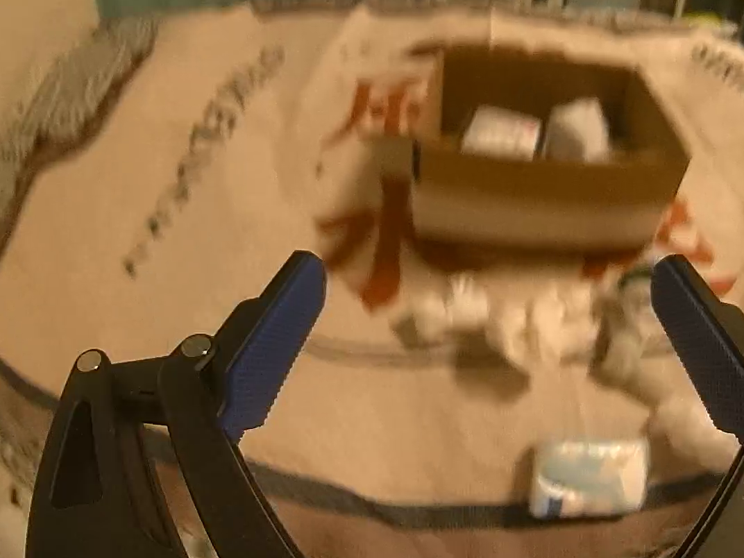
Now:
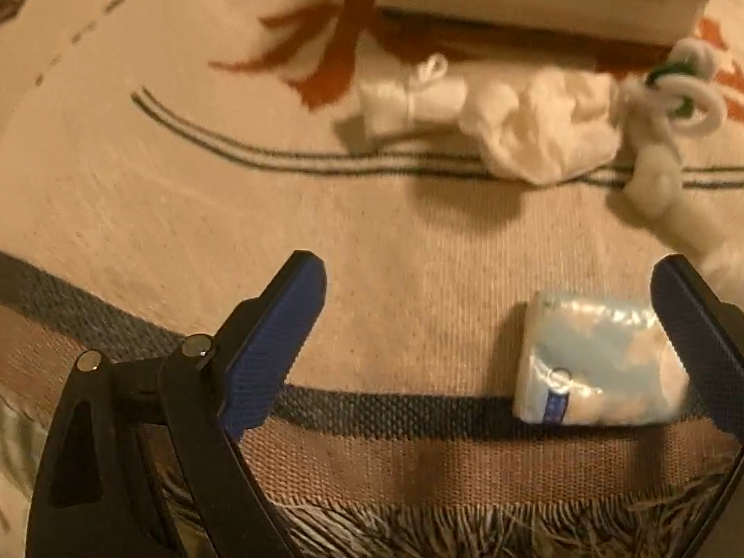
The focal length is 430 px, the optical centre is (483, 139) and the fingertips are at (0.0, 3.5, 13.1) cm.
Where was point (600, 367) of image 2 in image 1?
[582, 481]
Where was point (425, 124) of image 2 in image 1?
[461, 332]
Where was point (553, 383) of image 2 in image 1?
[552, 491]
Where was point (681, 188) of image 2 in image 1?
[641, 361]
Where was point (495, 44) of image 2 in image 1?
[506, 253]
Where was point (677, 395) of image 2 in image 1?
[634, 496]
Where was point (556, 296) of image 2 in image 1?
[553, 439]
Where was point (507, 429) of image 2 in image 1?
[525, 522]
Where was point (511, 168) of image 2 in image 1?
[521, 362]
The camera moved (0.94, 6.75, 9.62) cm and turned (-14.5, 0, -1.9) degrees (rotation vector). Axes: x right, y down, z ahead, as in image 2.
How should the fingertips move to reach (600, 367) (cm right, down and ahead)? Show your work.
Match in image 1: (582, 481)
Lens distortion: too large to triangulate
Estimated depth ≈ 14.1 cm
Right of the camera ≈ 4.4 cm
Down from the camera ≈ 8.6 cm
From the fingertips = (right, down, depth) - fingertips = (4.4, 8.6, 14.1) - (0.0, 3.5, 13.1) = (4.4, 5.1, 1.0) cm
Between the fingers? no
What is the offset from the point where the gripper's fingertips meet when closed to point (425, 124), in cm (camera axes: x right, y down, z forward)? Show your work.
Match in image 1: (461, 332)
Lens distortion: too large to triangulate
Estimated depth ≈ 21.9 cm
Right of the camera = (x - centre x) × depth / focal length = (425 - 483) × 21.9 / 430 = -3.0 cm
Down from the camera = (y - centre y) × depth / focal length = (124 - 139) × 21.9 / 430 = -0.8 cm
From the fingertips = (right, down, depth) - fingertips = (-3.0, -0.8, 21.9) - (0.0, 3.5, 13.1) = (-3.0, -4.3, 8.8) cm
Between the fingers? no
